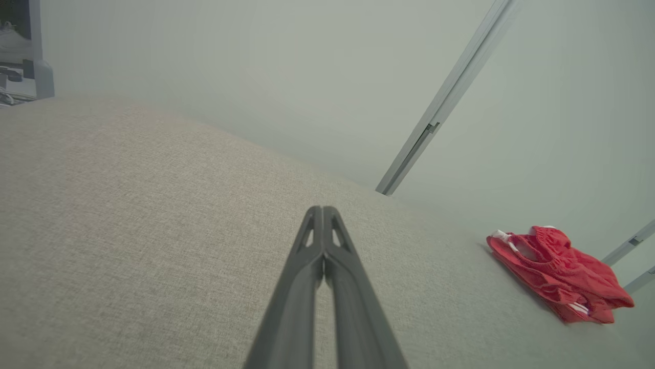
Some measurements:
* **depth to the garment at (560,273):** 354 mm
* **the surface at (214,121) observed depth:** 692 mm
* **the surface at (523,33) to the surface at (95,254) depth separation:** 434 mm
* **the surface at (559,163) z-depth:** 786 mm
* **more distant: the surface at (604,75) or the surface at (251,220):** The surface at (604,75)
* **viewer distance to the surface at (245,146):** 415 mm
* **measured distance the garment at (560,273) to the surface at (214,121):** 802 mm
